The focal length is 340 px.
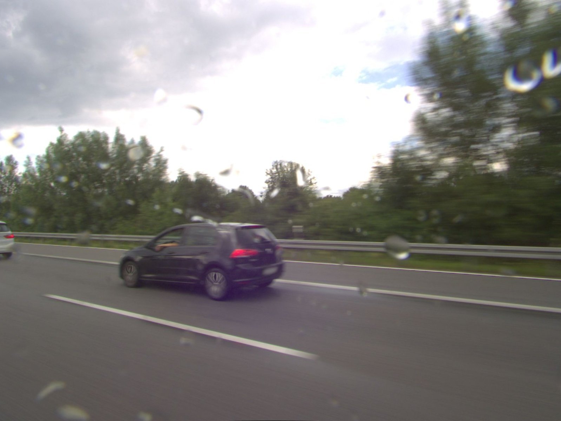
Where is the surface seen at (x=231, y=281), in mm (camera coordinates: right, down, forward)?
(-894, 1248, 6280)

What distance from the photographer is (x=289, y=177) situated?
18.3m

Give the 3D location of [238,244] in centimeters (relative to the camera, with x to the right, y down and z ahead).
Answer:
(-77, 61, 627)

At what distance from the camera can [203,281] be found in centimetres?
659

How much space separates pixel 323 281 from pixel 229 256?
10.1 feet

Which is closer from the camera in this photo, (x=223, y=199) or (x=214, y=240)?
(x=214, y=240)

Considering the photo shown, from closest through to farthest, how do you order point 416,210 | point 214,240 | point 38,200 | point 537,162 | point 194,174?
1. point 214,240
2. point 537,162
3. point 416,210
4. point 194,174
5. point 38,200

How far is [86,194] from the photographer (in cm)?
2597

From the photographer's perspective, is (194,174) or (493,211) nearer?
(493,211)

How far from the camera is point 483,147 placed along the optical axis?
15.3 meters

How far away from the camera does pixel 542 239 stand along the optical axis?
1108 cm

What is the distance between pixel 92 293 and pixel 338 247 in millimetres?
8178

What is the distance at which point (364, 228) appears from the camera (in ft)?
48.1

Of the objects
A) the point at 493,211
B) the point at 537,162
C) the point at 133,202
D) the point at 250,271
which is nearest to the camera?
the point at 250,271

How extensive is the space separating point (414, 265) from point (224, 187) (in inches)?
559

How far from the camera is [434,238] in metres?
13.6

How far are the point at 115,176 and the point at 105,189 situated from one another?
2898 mm

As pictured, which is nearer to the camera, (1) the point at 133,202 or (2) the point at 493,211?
(2) the point at 493,211

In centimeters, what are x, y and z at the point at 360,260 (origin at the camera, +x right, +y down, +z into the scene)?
(293, 179, 1275)

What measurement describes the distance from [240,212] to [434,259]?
1257 cm

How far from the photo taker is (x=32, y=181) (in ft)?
104

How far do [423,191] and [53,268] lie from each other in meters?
14.0

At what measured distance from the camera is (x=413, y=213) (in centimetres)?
1477
